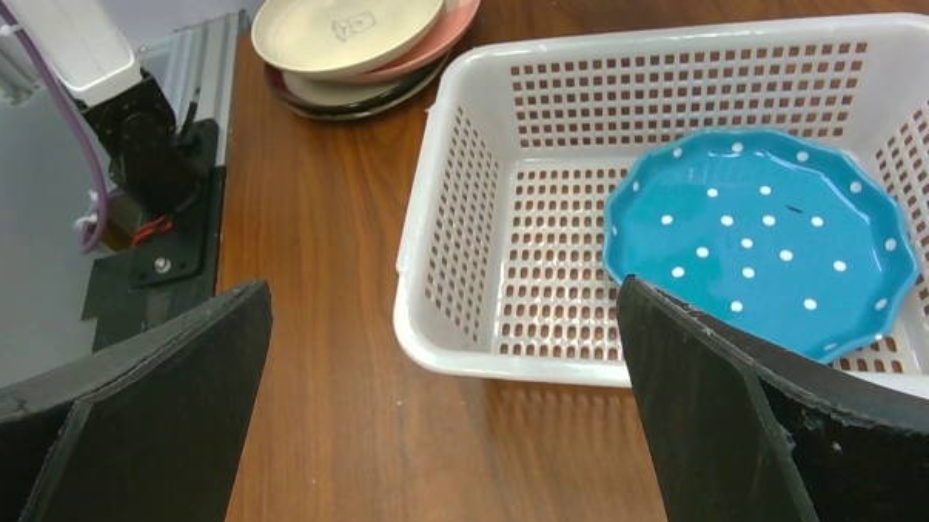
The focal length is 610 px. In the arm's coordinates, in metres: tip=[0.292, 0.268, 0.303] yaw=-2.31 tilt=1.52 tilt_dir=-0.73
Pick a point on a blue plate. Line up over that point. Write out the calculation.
Blue plate: pixel (760, 225)
Where the gripper would land: (544, 518)
Offset right in the picture ~ 0.174 m
Offset up in the picture ~ 0.182 m
Picture right, in the arm's axes = (cos(yaw), sin(yaw)) = (cos(-2.31), sin(-2.31)) = (-0.674, -0.739)
Picture up, in the arm's axes = (-sin(yaw), cos(yaw)) = (0.739, -0.674)
Move = offset right * picture right + offset up * picture up = 0.174 * (-0.674, -0.739) + 0.182 * (0.739, -0.674) = (0.017, -0.251) m
Target = tip + move = (0.292, 0.268) + (0.017, -0.251) = (0.309, 0.017) m
Length of the move = sqrt(0.017**2 + (-0.251)**2) = 0.252 m
Lined up to begin with (within 0.02 m)? 0.252 >= 0.02, so no
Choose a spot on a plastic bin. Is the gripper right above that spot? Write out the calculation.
Plastic bin: pixel (539, 123)
Where the gripper would land: (544, 518)
Offset right in the picture ~ 0.028 m
Offset up in the picture ~ 0.289 m
Picture right, in the arm's axes = (cos(yaw), sin(yaw)) = (cos(-2.31), sin(-2.31)) = (-0.674, -0.739)
Picture up, in the arm's axes = (-sin(yaw), cos(yaw)) = (0.739, -0.674)
Move = offset right * picture right + offset up * picture up = 0.028 * (-0.674, -0.739) + 0.289 * (0.739, -0.674) = (0.195, -0.215) m
Target = tip + move = (0.292, 0.268) + (0.195, -0.215) = (0.487, 0.053) m
Length of the move = sqrt(0.195**2 + (-0.215)**2) = 0.290 m
Lined up (within 0.02 m)? 0.290 >= 0.02, so no
